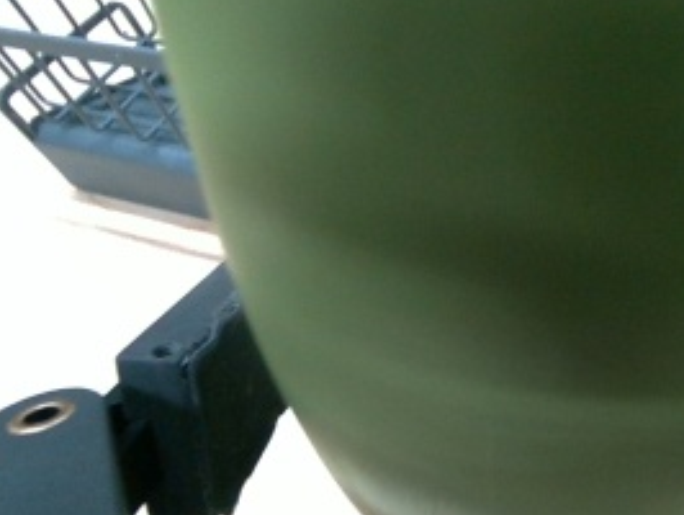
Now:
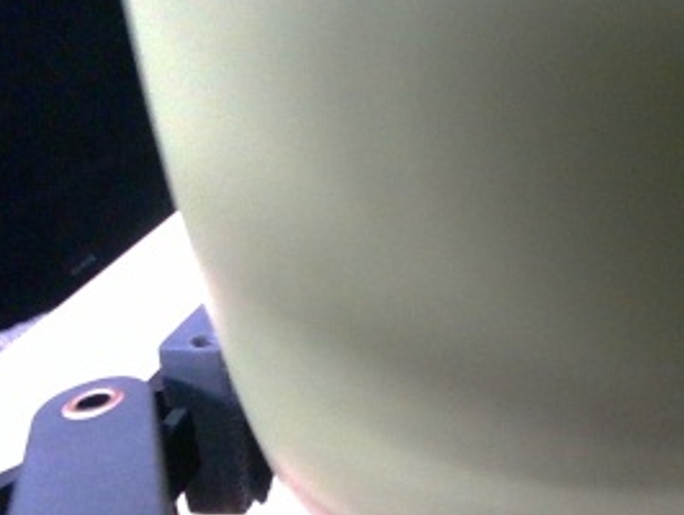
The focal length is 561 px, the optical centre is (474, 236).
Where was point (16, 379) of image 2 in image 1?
out of view
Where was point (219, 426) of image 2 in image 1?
on the gripper
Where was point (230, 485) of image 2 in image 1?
on the gripper
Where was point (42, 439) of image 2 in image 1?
on the gripper
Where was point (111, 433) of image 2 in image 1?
on the gripper
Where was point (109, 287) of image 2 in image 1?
out of view
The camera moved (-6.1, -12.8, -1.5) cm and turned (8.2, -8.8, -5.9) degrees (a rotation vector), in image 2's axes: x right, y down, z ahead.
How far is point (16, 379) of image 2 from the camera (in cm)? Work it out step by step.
Match in image 1: out of view, so can't triangulate
Depth ≈ 42.8 cm
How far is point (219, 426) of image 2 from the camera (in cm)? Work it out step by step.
Match in image 1: it moves with the camera, so can't triangulate
Depth ≈ 7.3 cm
